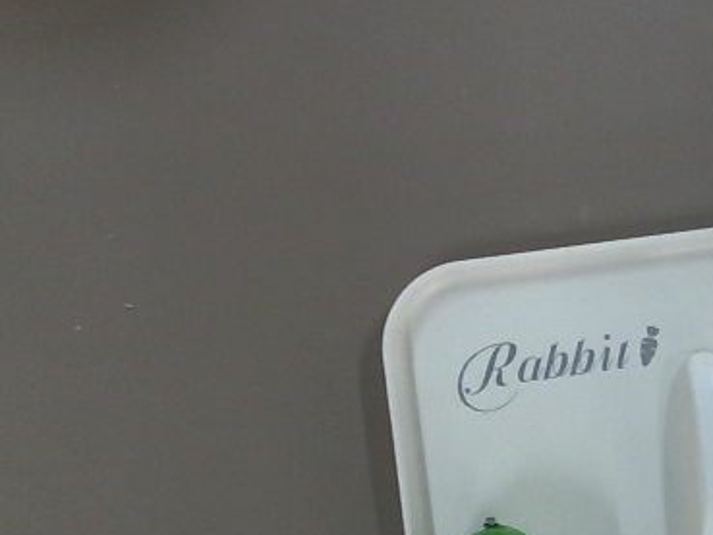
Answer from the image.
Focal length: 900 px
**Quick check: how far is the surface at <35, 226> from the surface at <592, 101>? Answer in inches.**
about 9.4 inches

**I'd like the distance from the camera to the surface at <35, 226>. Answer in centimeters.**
about 38.2 centimeters

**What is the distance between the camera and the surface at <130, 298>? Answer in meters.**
about 0.378 meters

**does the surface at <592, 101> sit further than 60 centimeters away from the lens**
no

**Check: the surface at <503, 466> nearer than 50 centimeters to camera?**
yes

